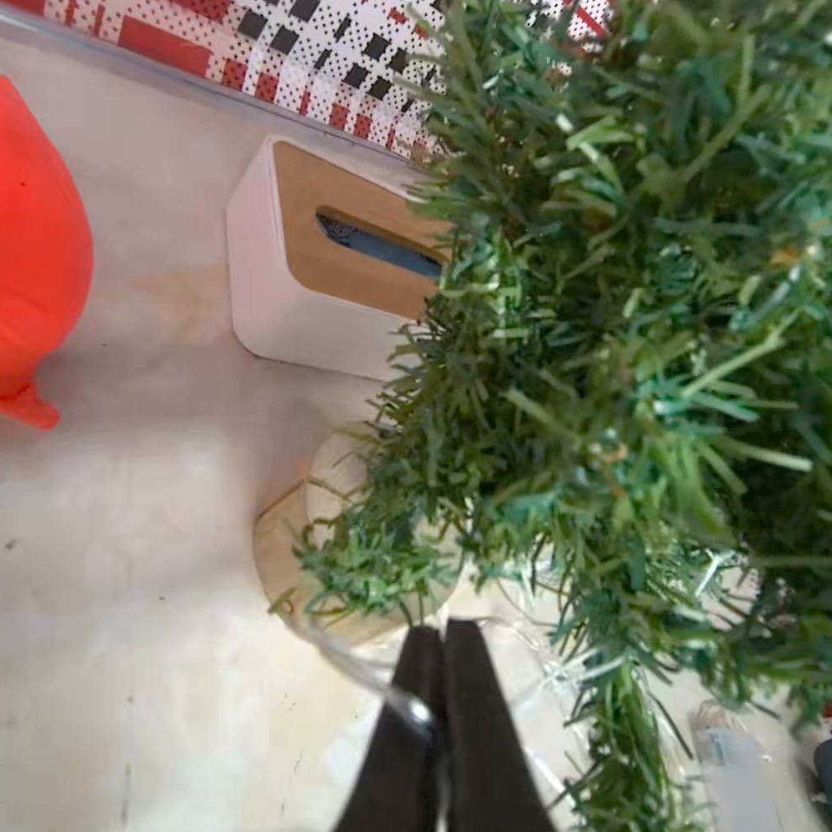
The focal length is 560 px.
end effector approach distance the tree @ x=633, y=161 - 1.5 in
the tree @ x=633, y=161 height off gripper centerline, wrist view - 2.7 in up
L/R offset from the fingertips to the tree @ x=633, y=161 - 1.3 in to the right
